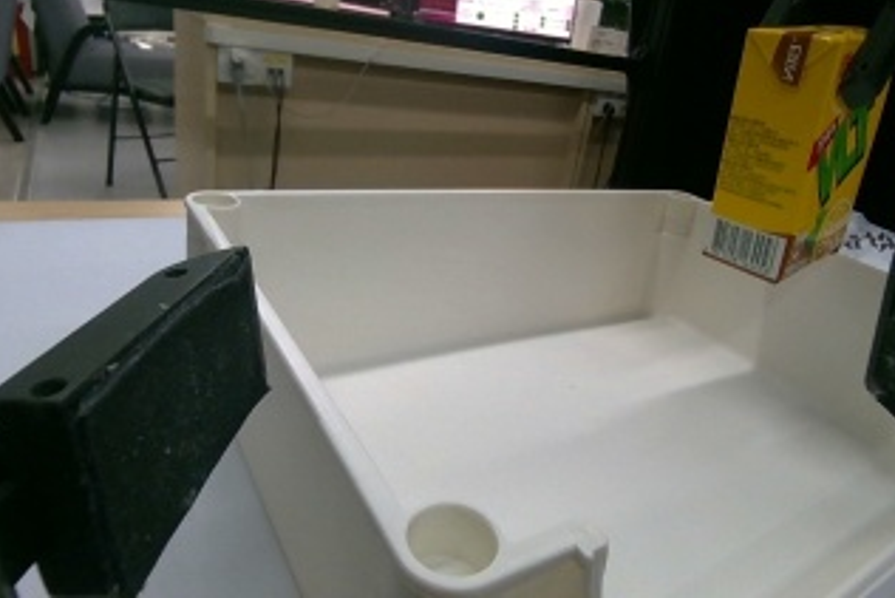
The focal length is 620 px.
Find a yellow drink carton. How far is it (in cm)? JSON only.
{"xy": [800, 137], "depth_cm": 25.7}
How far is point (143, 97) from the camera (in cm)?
239.6
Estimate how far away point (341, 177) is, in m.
1.61
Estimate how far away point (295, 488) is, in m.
0.16
